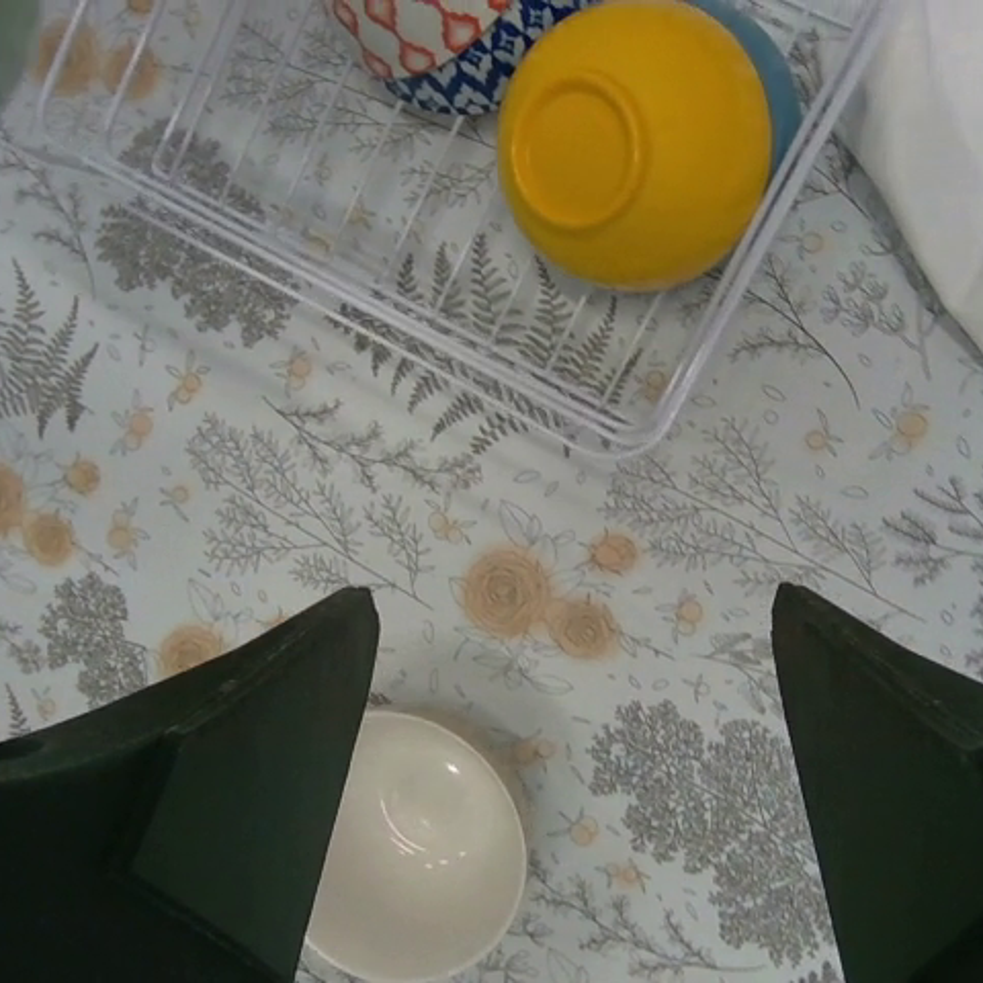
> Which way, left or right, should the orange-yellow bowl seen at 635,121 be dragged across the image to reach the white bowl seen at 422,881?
left
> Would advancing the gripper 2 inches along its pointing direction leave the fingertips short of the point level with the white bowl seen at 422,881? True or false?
false
